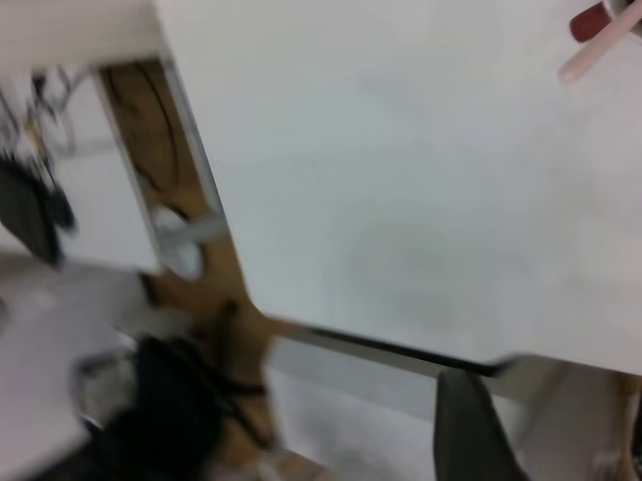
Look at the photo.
- depth reading for the cup @ (590, 23) (millimeters): 422
- camera-to-pixel (257, 219) distance (millimeters): 802
- pixel (60, 375) distance from lens (millimeters): 2633
- farthest of pixel (459, 351) and pixel (595, 25): pixel (459, 351)
- pixel (74, 73) vs pixel (511, 17) nearer: pixel (511, 17)
- pixel (607, 115) camera range (millimeters): 450
